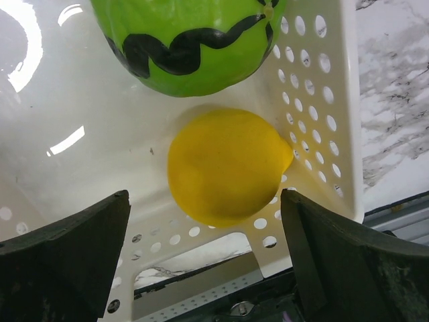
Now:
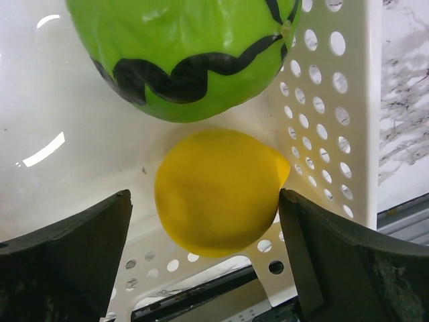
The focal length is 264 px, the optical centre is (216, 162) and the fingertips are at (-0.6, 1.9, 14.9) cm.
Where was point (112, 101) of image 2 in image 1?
[129, 84]
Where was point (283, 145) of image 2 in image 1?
[283, 131]
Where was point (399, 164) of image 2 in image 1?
[401, 158]
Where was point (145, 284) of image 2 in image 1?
[149, 255]
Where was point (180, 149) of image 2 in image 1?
[190, 128]
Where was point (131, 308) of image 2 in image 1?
[135, 277]
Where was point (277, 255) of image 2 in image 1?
[272, 232]
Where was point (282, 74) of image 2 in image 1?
[279, 61]
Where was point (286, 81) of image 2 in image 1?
[283, 68]
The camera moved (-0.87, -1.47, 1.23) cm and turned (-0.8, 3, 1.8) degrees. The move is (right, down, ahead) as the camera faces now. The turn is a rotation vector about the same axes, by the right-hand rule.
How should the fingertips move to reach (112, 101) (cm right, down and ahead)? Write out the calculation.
Match in image 1: (129, 84)
Lens distortion: small
Without the rotation = (129, 84) rotated by (0.8, -3, -1.8) degrees = (110, 81)
Parallax in y = 81 - 101 = -20 px
Pixels from centre = 81 - 162 = -81 px
Depth = (focal length · move down - pixels from centre · move ahead) / parallax = (264 · (-1.47) - (-81) · 1.23) / (-20) = (-388.08 - (-99.63)) / (-20) = -288.45 / (-20) = 14.4 cm
Right of the camera = (x - centre x) · depth / focal length = (112 - 216) · 14.4 / 264 = -5.7 cm
Down from the camera = (y - centre y) · depth / focal length = (101 - 162) · 14.4 / 264 = -3.3 cm
From the fingertips = (right, down, depth) - fingertips = (-5.7, -3.3, 14.4) - (-0.6, 1.9, 14.9) = (-5.1, -5.2, -0.5) cm
Between the fingers? no
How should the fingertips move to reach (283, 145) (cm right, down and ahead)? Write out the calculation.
Match in image 1: (283, 131)
Lens distortion: small
Without the rotation = (283, 131) rotated by (0.8, -3, -1.8) degrees = (268, 126)
Parallax in y = 126 - 145 = -19 px
Pixels from centre = 126 - 162 = -36 px
Depth = (focal length · move down - pixels from centre · move ahead) / parallax = (264 · (-1.47) - (-36) · 1.23) / (-19) = (-388.08 - (-44.28)) / (-19) = -343.8 / (-19) = 18.1 cm
Right of the camera = (x - centre x) · depth / focal length = (283 - 216) · 18.1 / 264 = 4.6 cm
Down from the camera = (y - centre y) · depth / focal length = (145 - 162) · 18.1 / 264 = -1.2 cm
From the fingertips = (right, down, depth) - fingertips = (4.6, -1.2, 18.1) - (-0.6, 1.9, 14.9) = (5.2, -3.1, 3.2) cm
Between the fingers? no
